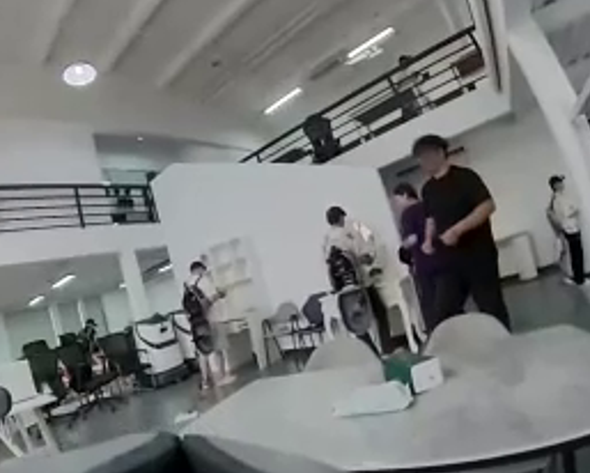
(1) Is the spot at (90, 180) nearer than 1000 cm to the camera or not? Yes or no?
Solution: Yes.
(2) closer one? the spot at (260, 44) / the spot at (416, 228)
Solution: The spot at (416, 228).
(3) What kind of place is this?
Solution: It is a large indoor office or workshop space with white walls and an upper level behind railings.
(4) the pack at (377, 400) or the spot at (1, 104) nearer to camera
Solution: The pack at (377, 400).
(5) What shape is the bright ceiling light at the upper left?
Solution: Round
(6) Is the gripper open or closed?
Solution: Can't tell from this view
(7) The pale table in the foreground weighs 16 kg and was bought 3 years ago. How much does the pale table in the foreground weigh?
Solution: 16 kg
